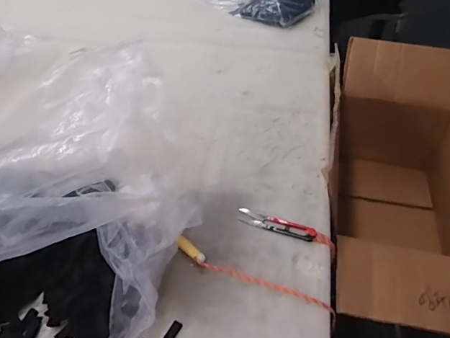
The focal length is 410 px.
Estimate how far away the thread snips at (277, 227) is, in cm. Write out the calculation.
Opposite edges: (239, 214), (316, 237)
Actual size ~ 10.6 cm
Apparent size = sqrt((316 - 239)**2 + (237 - 214)**2) = 80 px
Distance from the camera = focal length * actual size / apparent size = 410 * 10.6 / 80 = 54.3 cm
